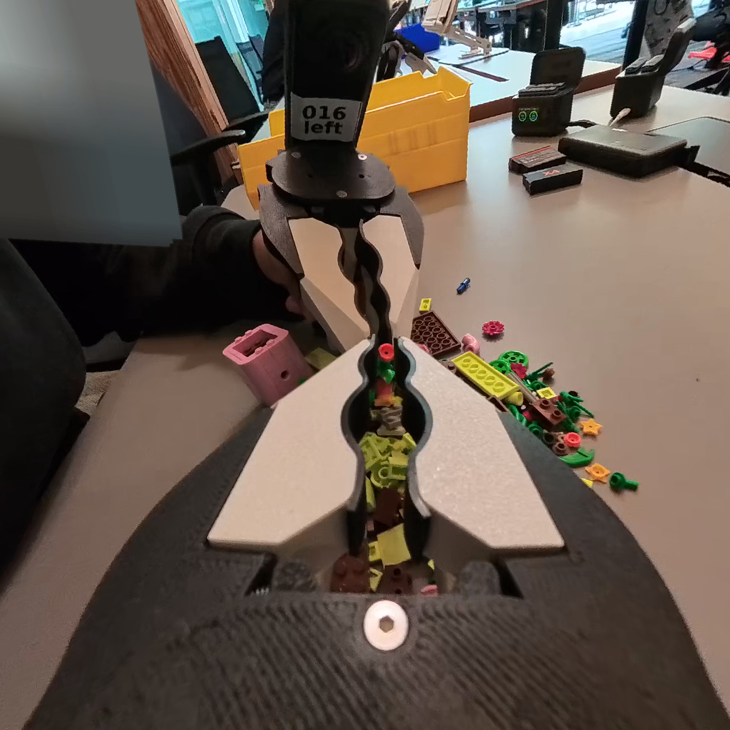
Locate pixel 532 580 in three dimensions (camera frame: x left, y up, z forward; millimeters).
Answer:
(-27, -35, 57)

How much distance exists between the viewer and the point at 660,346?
0.700 feet

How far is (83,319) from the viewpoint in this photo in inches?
14.34

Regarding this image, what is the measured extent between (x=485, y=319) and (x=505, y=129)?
1.655 feet

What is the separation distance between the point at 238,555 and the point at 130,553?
18 mm

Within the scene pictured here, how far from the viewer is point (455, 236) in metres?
0.380

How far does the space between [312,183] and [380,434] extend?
14.7 cm

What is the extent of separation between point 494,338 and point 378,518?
0.495 ft

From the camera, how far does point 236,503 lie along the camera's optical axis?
0.236ft

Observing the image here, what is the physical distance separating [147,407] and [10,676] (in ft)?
0.539

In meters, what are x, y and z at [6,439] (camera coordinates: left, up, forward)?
(0.210, -0.044, 0.232)

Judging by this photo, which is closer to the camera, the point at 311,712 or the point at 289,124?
the point at 311,712

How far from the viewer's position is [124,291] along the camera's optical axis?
35.2cm

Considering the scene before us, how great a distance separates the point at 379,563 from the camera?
16.9 centimetres

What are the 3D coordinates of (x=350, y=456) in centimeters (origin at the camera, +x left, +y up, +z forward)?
(0.2, -2.0, 8.1)

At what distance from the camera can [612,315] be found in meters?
0.243

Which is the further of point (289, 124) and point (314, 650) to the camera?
point (289, 124)

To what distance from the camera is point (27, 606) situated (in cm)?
20.2

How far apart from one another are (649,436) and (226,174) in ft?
6.504

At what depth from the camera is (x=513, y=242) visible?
341 mm
